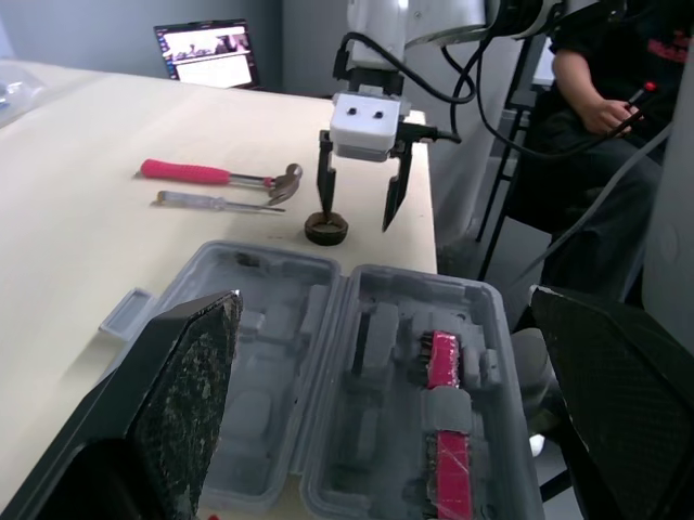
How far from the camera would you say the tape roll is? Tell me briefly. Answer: Looks like 39.4 cm.
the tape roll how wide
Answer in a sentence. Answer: I'd estimate 4.1 cm.
